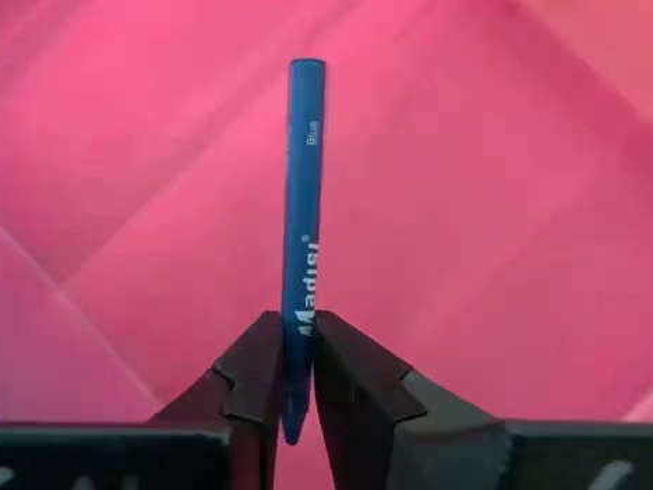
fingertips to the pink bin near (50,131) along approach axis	5 cm.
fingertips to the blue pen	6 cm.
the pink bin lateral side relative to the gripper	Left.
